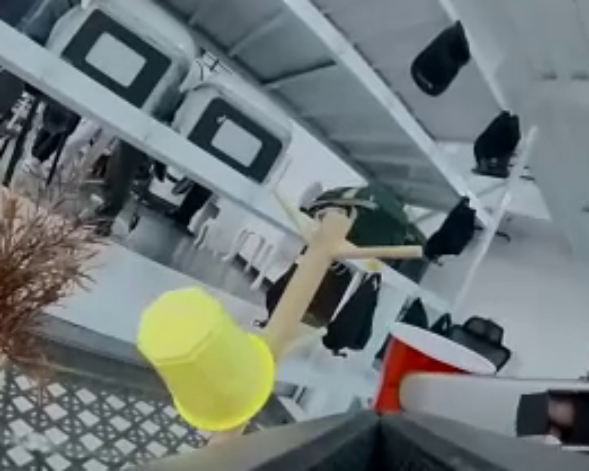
In this picture, how far from the camera is the spot at (x=75, y=402), in inches?
Answer: 15.8 inches
How much more distant than the spot at (x=508, y=131) is the spot at (x=542, y=260), in inches?
Answer: 113.0 inches
Tell me the distance between the camera and the spot at (x=549, y=212). (in inches)
Answer: 119.7 inches
camera to the spot at (x=190, y=111) distance pls
(in inches)
Answer: 32.2 inches
Distance of the spot at (x=190, y=111) relative to the spot at (x=240, y=219), in inches?
Answer: 149.2 inches
How far is the spot at (x=240, y=219) from where the picture was taken, in inches?
Answer: 180.2 inches
